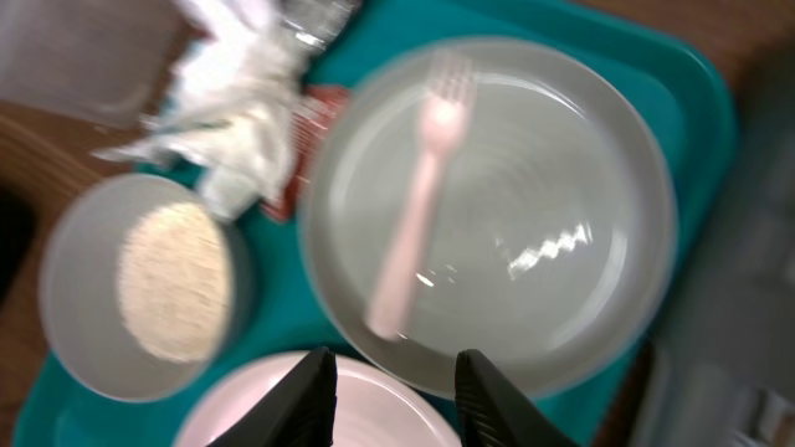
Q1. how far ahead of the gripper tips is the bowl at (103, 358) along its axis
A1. Around 103 mm to go.

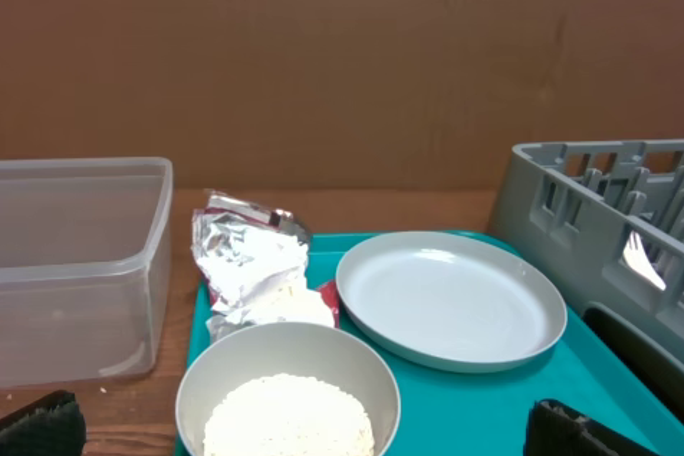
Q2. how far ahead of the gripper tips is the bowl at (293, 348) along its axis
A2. Around 174 mm to go.

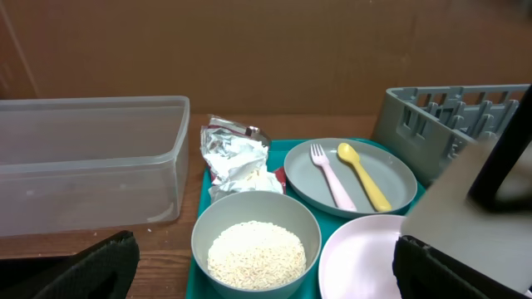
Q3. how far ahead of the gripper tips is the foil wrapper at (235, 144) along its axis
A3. Around 282 mm to go.

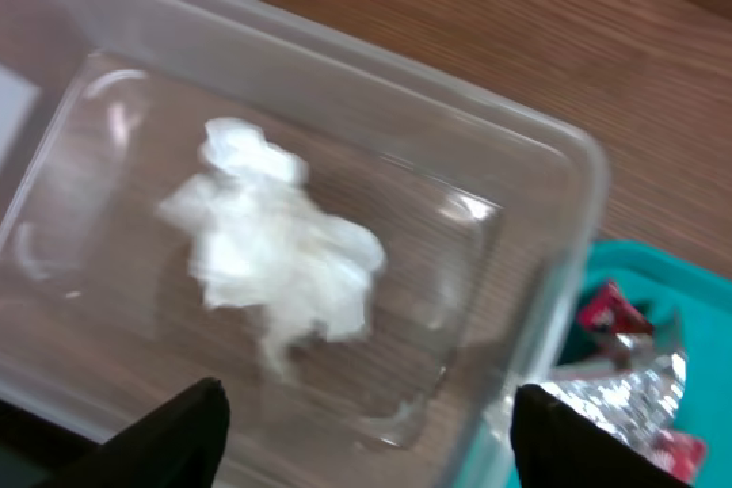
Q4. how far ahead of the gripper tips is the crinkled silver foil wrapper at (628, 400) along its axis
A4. Around 94 mm to go.

